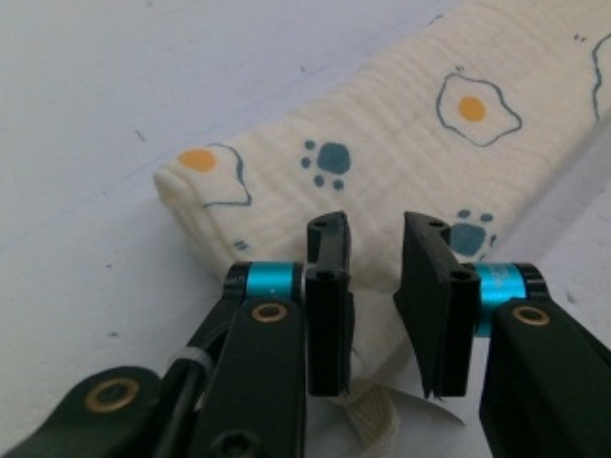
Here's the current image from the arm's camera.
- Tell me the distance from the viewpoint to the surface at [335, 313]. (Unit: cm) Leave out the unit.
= 7.3
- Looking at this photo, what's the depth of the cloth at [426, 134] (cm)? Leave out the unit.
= 11.7
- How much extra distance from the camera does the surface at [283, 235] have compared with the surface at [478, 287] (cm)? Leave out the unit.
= 2.6
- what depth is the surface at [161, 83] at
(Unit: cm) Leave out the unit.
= 15.7
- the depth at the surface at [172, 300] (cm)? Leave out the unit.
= 11.6
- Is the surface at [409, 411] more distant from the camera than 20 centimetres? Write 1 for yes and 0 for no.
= 0
